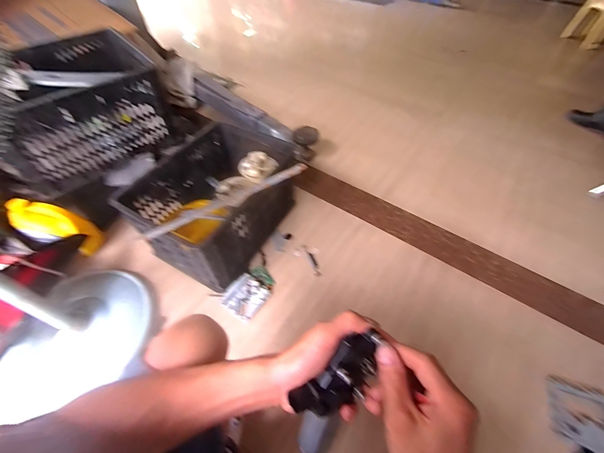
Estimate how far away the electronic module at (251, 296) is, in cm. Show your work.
Edges: (268, 271), (230, 312)
True size ≈ 18.3 cm
Size in the image = √((268 − 230)² + (312 − 271)²) = 56 px
Focal length ≈ 270 px
Depth = focal length × true size ÷ size in the image = 270 × 18.3 ÷ 56 = 88.2 cm
